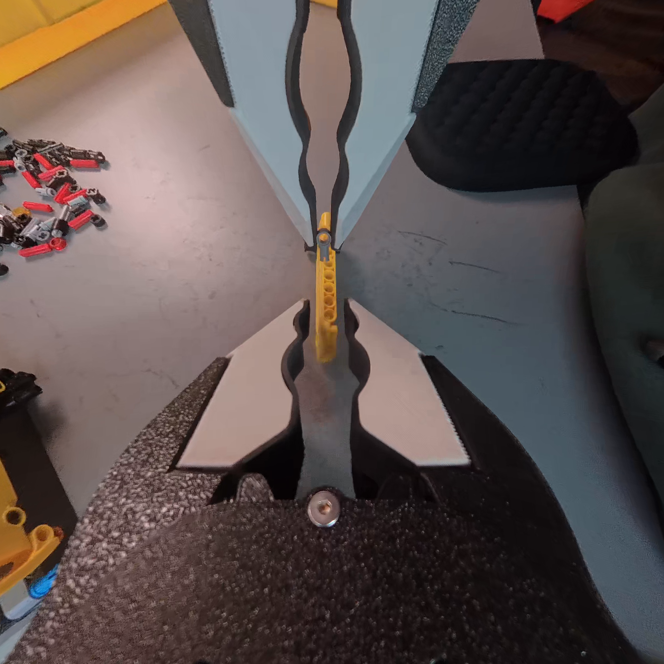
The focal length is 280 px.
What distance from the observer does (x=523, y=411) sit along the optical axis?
16.1 centimetres

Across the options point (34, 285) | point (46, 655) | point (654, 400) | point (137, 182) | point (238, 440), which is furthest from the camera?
point (137, 182)

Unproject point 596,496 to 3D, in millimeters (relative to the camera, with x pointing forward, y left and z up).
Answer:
(148, -140, -87)

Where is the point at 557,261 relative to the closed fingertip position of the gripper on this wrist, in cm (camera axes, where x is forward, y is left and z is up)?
(4.5, -16.0, 3.6)

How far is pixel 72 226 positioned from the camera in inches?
7.07

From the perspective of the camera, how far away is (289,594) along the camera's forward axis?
42 mm

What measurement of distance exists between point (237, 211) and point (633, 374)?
0.830 feet

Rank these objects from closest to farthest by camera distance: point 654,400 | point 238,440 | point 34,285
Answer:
1. point 238,440
2. point 654,400
3. point 34,285

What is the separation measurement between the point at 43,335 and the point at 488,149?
31.2 cm

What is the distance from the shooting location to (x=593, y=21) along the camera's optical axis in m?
1.657

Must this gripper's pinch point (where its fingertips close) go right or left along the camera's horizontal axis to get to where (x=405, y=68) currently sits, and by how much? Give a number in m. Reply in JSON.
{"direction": "right", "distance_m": 0.023}

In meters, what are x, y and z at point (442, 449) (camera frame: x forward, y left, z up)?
(0.067, -0.027, -0.028)

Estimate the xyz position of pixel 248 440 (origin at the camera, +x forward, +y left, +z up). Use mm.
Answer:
(68, 20, -27)

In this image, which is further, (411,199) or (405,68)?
(411,199)

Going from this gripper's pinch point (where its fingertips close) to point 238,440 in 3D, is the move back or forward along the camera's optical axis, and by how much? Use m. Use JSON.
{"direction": "back", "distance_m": 0.084}

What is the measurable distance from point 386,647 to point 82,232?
9.77 inches

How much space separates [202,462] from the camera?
6.4 cm

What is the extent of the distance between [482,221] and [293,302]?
0.502ft

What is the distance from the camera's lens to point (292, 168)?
4.27 inches

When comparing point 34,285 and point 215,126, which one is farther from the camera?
point 215,126

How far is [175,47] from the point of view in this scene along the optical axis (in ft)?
0.819

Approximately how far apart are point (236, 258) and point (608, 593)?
0.876 feet

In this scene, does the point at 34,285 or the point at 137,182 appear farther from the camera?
the point at 137,182

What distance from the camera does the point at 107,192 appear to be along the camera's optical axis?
0.194m

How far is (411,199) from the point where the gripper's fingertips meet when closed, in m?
0.118

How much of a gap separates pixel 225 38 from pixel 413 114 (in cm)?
6.2

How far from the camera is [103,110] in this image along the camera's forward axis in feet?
0.718
